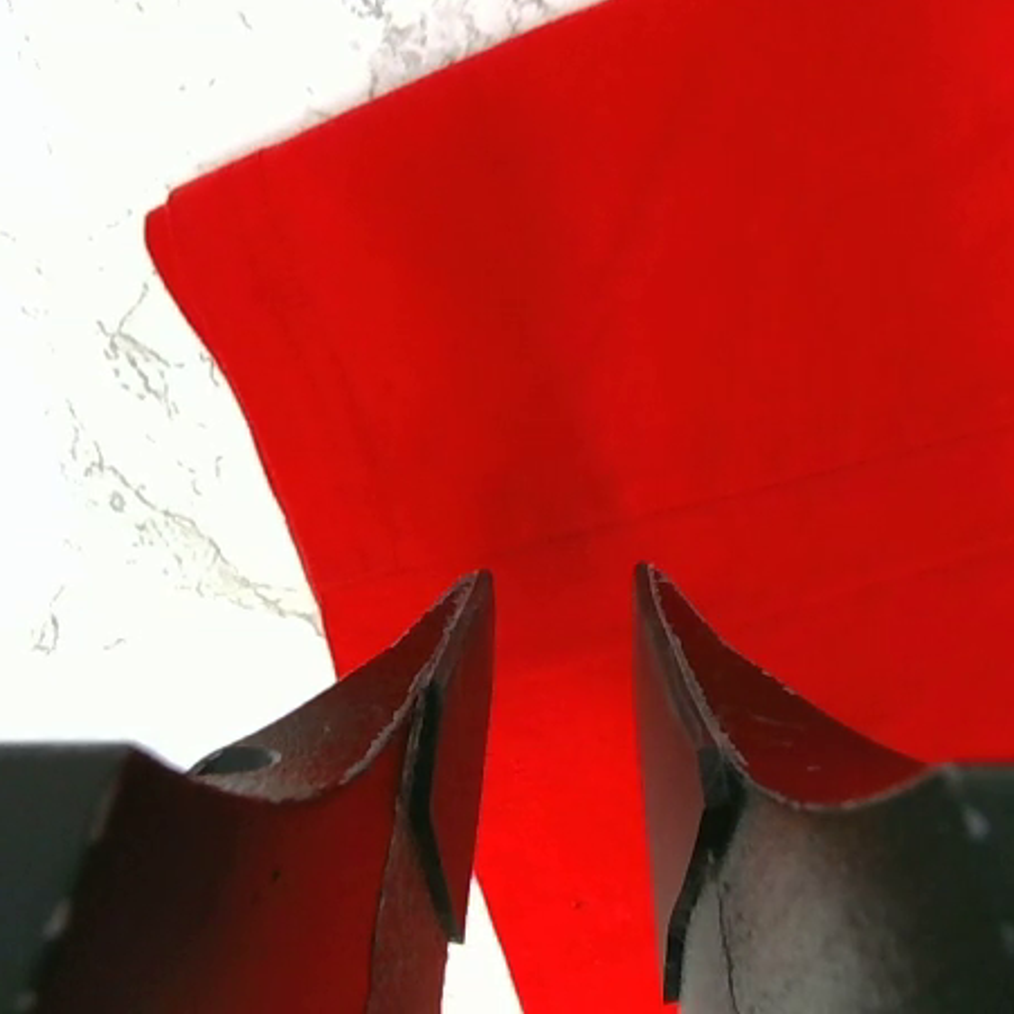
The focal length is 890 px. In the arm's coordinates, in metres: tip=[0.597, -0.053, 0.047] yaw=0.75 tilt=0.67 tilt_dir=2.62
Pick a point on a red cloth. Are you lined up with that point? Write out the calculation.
Red cloth: pixel (828, 277)
Where the gripper would land if lowered vertically: (586, 548)
Gap right in the image ≈ 0.042 m
Gap up in the image ≈ 0.051 m
Image right, in the arm's axes = (cos(yaw), sin(yaw)) = (cos(0.75), sin(0.75)) = (0.732, 0.682)
Image up, in the arm's axes = (-sin(yaw), cos(yaw)) = (-0.682, 0.732)
Move = gap right * image right + gap up * image up = 0.042 * (0.732, 0.682) + 0.051 * (-0.682, 0.732) = (-0.004, 0.066) m
Target = tip + move = (0.597, -0.053) + (-0.004, 0.066) = (0.593, 0.013) m
Distance to move = sqrt((-0.004)^2 + 0.066^2) = 0.066 m
Lined up (within 0.02 m)? 0.066 >= 0.02, so no
